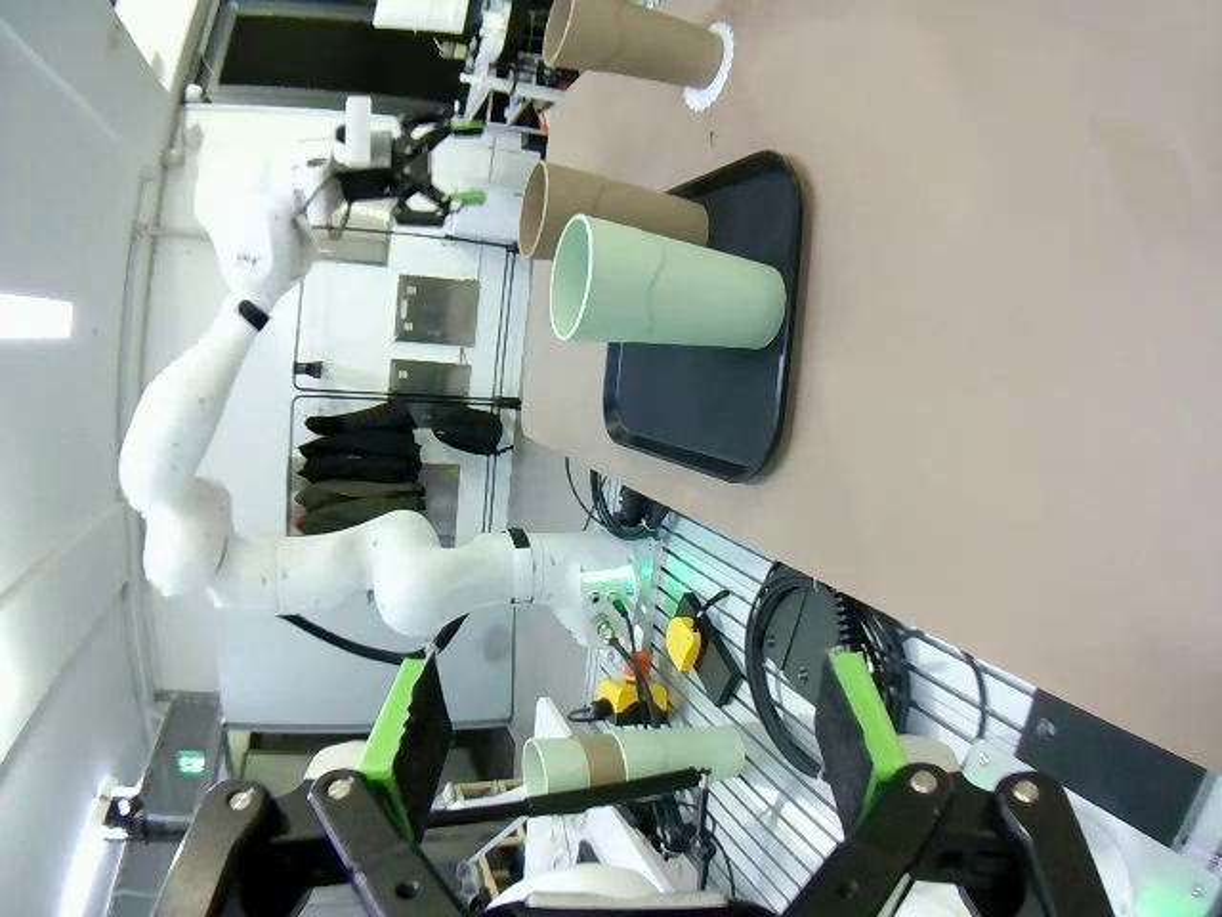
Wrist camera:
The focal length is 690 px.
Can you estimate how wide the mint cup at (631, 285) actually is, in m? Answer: 0.073 m.
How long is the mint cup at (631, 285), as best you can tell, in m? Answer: 0.171 m.
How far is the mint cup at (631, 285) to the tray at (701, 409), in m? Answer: 0.198 m.
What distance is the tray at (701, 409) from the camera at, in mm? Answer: 610 mm.
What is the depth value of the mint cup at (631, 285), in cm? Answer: 43.5 cm.
